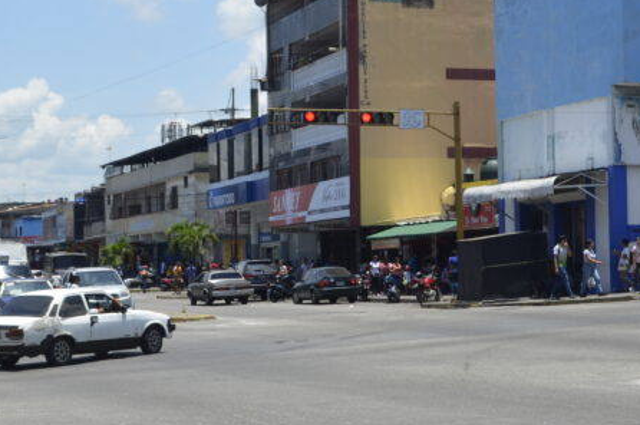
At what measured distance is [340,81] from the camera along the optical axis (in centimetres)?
6215

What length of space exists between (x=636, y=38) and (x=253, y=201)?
40.1 metres

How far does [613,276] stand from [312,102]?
2821 cm

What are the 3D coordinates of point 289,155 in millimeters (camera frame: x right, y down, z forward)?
(-1649, -3030, 70732)

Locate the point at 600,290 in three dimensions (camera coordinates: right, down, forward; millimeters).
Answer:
(8604, 2398, 40382)

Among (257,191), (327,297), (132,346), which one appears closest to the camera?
(132,346)

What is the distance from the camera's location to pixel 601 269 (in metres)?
41.9

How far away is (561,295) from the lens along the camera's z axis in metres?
40.7

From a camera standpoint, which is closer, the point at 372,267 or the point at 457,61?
the point at 372,267

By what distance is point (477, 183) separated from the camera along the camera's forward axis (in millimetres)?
53708

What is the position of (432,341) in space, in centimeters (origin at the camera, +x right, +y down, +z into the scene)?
(228, 260, 2668)

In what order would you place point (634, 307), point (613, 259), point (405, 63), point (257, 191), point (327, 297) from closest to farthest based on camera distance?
point (634, 307) < point (613, 259) < point (327, 297) < point (405, 63) < point (257, 191)

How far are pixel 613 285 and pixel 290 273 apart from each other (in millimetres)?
19563

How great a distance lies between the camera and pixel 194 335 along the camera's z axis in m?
32.6

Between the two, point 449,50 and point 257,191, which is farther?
point 257,191

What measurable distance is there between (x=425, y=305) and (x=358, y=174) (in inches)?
747

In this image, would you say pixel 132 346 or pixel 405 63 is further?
pixel 405 63

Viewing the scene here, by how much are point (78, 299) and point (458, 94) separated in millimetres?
38391

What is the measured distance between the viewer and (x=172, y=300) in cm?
6370

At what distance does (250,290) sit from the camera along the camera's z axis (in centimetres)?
5403

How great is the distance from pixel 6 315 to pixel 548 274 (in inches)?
809

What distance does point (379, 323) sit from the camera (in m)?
33.4

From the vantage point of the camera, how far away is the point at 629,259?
3924cm
